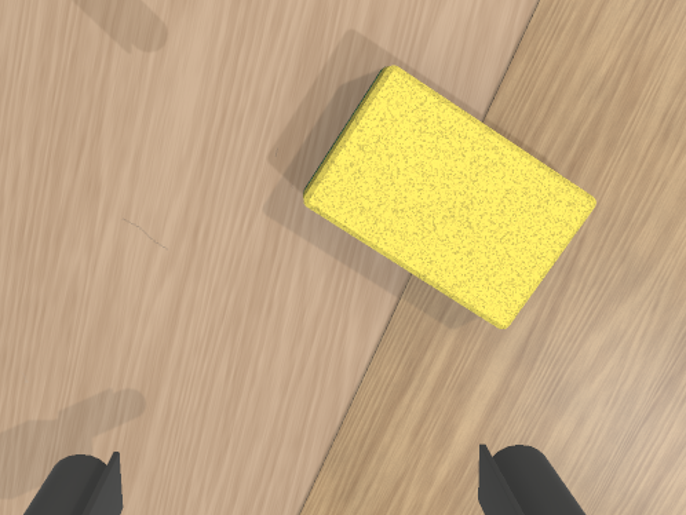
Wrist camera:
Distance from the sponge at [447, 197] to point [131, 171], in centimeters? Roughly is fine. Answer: Close to 12 cm.
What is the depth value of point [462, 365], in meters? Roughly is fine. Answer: Roughly 0.33 m.
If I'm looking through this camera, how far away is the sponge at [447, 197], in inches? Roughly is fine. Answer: Maybe 12 in.
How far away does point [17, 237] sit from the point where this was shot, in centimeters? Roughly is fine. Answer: Looks like 32 cm.
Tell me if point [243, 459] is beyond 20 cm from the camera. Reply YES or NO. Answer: YES
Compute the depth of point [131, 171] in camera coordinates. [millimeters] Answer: I'd estimate 312 mm.
